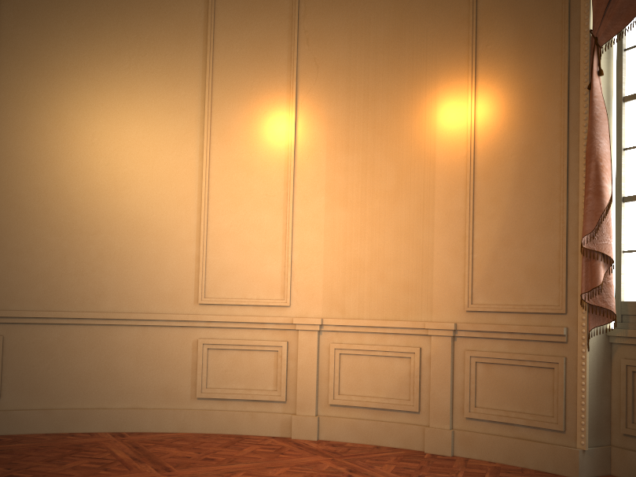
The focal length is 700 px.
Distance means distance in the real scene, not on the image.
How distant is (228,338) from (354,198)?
4.66 feet

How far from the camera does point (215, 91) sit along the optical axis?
17.9ft

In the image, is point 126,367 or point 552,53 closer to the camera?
point 552,53

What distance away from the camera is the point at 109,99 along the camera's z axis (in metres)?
5.40

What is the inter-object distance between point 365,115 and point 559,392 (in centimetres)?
238

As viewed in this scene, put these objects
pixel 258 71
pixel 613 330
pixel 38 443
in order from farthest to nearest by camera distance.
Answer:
1. pixel 258 71
2. pixel 38 443
3. pixel 613 330

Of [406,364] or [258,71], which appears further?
[258,71]

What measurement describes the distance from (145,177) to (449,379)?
2716 millimetres

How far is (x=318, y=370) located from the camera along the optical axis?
5.11m

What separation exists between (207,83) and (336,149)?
45.1 inches

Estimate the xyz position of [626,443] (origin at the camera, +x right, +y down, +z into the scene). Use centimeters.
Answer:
(185, 123, 410)

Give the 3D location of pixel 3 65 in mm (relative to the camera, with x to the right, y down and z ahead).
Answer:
(-2289, -1253, 5190)

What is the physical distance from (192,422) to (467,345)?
2131mm

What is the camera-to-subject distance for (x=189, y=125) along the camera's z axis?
545cm

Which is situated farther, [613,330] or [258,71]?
[258,71]

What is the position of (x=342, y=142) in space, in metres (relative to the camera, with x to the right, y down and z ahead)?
(0.18, -0.71, 5.23)

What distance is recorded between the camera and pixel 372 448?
4773mm

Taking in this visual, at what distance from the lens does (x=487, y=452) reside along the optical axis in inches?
175

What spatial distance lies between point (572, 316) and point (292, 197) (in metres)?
2.20

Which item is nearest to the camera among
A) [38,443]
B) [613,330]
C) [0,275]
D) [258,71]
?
[613,330]

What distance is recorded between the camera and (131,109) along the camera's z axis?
213 inches

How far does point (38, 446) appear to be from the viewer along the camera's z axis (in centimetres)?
459

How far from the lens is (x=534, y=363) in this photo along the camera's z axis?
4.31m
